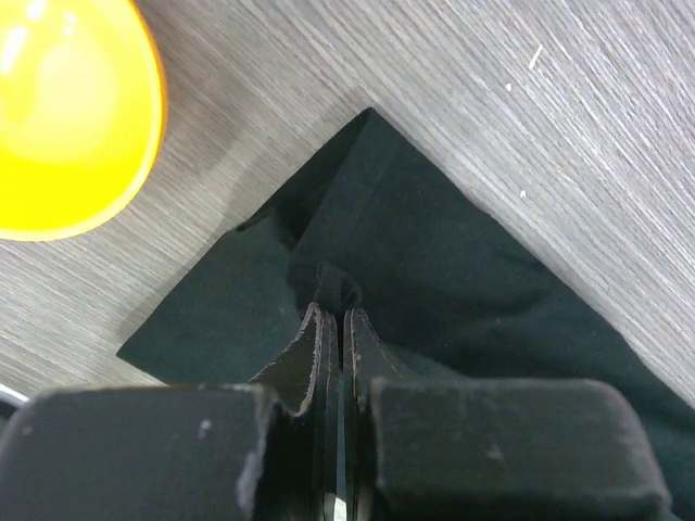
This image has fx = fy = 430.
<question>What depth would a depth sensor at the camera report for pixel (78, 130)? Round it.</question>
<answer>19 cm.</answer>
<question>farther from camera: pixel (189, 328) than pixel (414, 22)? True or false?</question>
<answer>True.</answer>
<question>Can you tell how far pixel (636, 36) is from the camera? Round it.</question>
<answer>20 cm.</answer>
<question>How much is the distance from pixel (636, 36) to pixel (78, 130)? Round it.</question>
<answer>27 cm.</answer>
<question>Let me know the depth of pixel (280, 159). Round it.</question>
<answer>21 cm.</answer>
